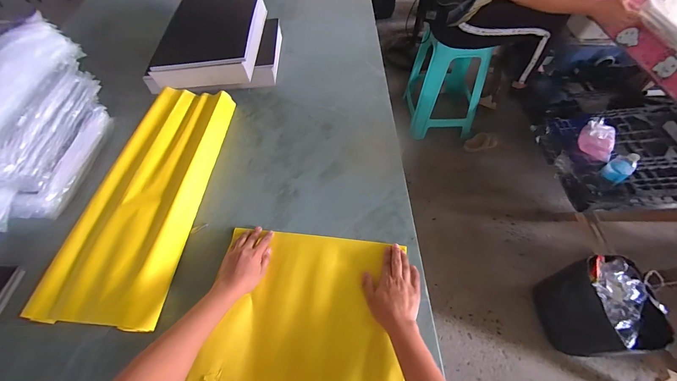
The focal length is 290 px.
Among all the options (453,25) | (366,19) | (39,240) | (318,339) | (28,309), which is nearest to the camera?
(318,339)

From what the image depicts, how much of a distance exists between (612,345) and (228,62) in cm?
148.3

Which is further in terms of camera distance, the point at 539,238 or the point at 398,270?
the point at 539,238

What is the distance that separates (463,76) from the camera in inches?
74.47

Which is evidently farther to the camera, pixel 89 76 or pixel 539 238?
pixel 539 238

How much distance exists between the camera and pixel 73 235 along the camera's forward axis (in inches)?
24.38

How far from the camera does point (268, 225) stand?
25.03 inches

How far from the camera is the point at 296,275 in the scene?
553 mm

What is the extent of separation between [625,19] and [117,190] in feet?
5.189

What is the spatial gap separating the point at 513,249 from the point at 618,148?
0.694 m

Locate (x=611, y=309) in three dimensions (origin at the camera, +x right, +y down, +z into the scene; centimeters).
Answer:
(93.8, 41.0, 98.9)

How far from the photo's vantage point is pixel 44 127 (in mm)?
674

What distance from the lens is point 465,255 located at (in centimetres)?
144.9

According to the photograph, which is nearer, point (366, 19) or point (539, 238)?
point (366, 19)

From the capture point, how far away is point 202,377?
17.70 inches

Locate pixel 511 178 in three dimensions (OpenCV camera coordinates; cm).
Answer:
(104.5, -7.0, 173.9)

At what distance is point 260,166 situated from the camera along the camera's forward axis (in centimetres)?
72.1

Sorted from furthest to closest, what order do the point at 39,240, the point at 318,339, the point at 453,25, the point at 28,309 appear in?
the point at 453,25 → the point at 39,240 → the point at 28,309 → the point at 318,339

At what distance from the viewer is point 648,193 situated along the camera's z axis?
1288 millimetres

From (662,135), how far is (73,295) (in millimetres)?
2266

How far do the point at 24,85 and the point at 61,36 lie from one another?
19.8 centimetres

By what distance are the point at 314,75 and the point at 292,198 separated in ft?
1.505

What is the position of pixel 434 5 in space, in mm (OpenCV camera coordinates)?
(410, -790, 1230)
